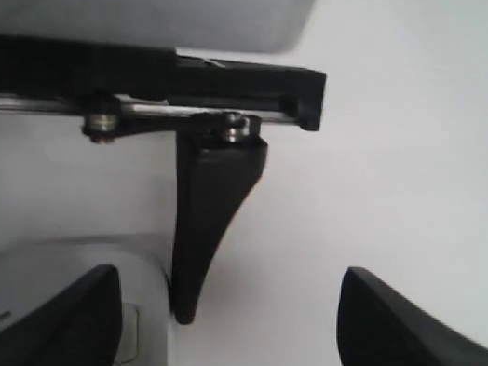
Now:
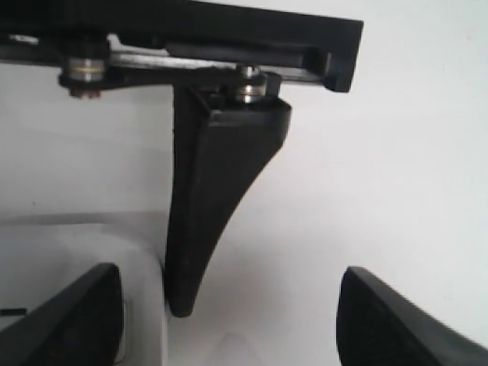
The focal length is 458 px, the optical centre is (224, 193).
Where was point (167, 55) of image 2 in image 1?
[168, 104]
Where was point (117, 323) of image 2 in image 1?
on the gripper
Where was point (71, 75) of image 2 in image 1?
[91, 127]
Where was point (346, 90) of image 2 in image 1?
[316, 129]
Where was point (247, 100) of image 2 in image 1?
[231, 139]
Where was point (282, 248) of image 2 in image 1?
[275, 263]
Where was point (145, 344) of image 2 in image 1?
[153, 344]
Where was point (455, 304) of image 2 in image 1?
[431, 312]
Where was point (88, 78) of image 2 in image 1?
[104, 128]
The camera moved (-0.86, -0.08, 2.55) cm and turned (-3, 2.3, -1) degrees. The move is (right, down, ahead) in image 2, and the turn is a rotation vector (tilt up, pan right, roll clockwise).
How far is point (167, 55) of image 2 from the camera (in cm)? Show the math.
In image 1: (168, 104)
Lens distortion: small
Corrected for the turn = (168, 104) rotated by (3, -2.3, 1) degrees = (150, 77)
Parallax in y = 77 - 55 = 22 px
Pixels from centre = 77 - 193 = -116 px
Depth = (focal length * move down - pixels from centre * move ahead) / parallax = (458 * (-0.08) - (-116) * 2.55) / 22 = (-36.64 - (-295.8)) / 22 = 259.16 / 22 = 11.8 cm
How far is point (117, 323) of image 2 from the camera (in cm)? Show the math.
In image 1: it moves with the camera, so can't triangulate
Depth by eye ≈ 11.6 cm
